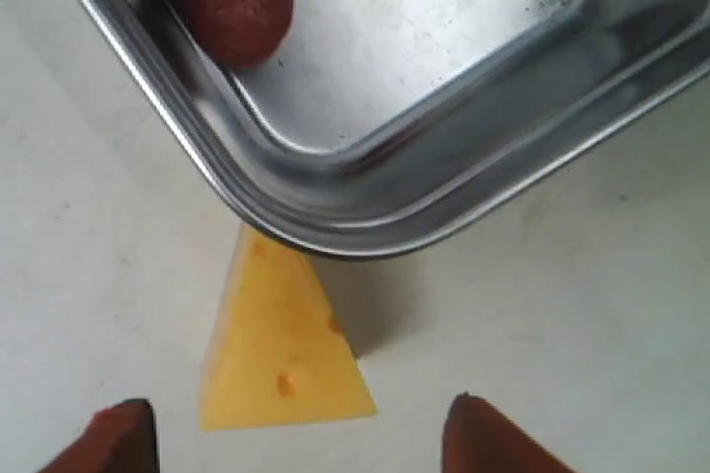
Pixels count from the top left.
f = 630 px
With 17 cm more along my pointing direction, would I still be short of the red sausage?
no
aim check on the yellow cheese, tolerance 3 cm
yes
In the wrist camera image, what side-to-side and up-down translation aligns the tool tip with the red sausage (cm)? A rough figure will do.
Shift 2 cm left and 7 cm up.
